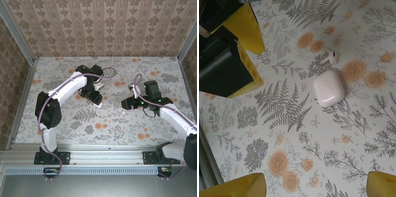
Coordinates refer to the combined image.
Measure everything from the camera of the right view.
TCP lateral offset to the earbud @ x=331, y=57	3.0 centimeters to the right
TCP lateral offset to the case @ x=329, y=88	2.3 centimeters to the right
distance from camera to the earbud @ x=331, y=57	30.8 centimeters
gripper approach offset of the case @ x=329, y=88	19.7 centimeters
